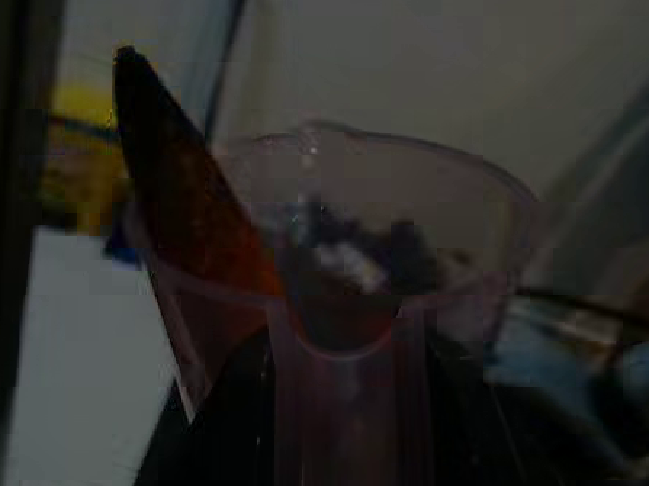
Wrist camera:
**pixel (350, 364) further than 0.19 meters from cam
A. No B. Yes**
A

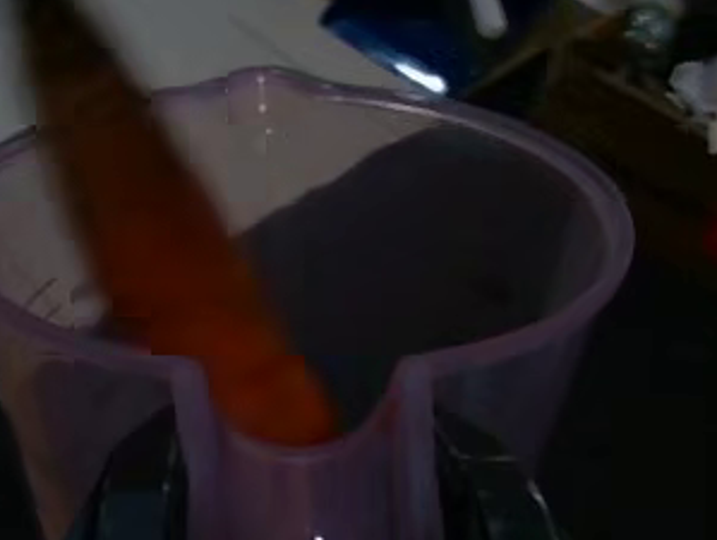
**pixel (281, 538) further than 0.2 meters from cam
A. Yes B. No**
B

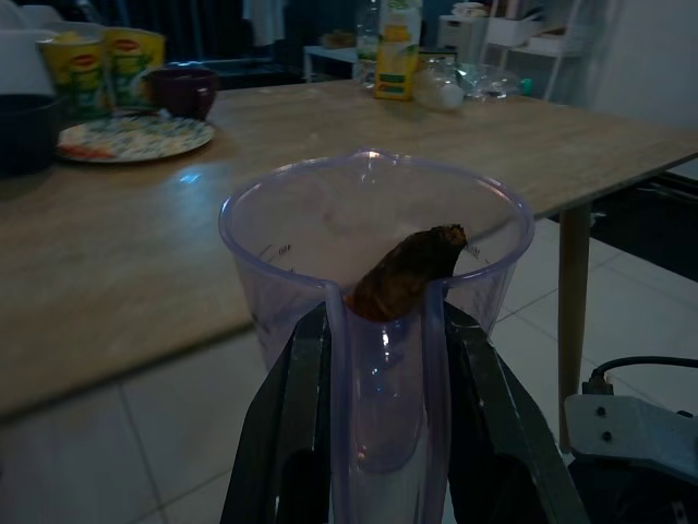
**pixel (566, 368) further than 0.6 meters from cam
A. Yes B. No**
A

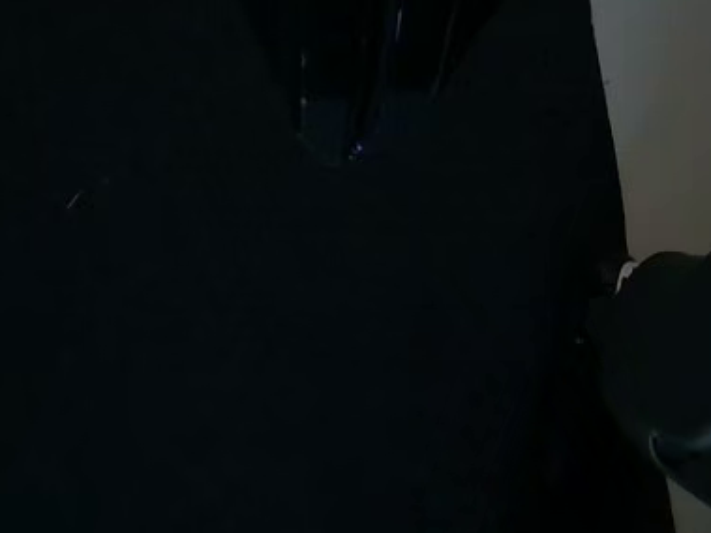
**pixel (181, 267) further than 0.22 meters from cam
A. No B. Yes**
B

